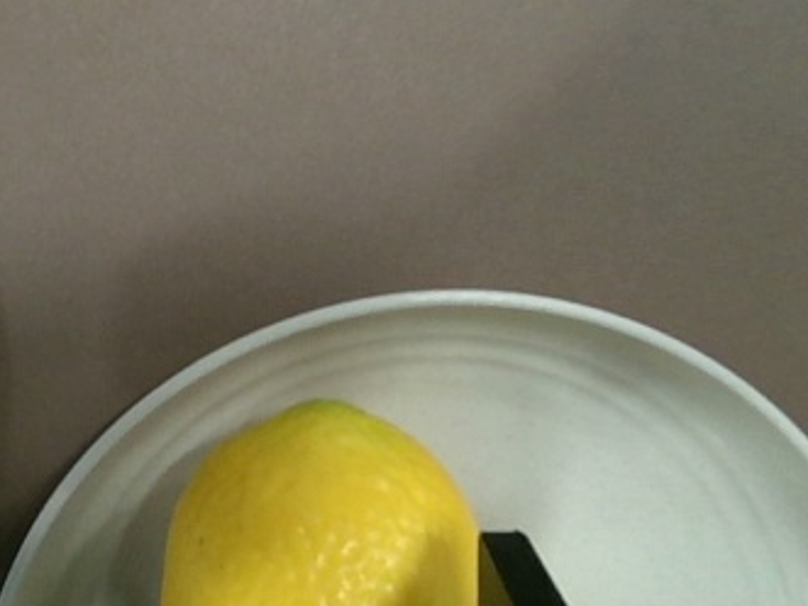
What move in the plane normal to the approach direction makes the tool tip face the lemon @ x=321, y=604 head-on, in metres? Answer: 0.020 metres to the right and 0.005 metres down
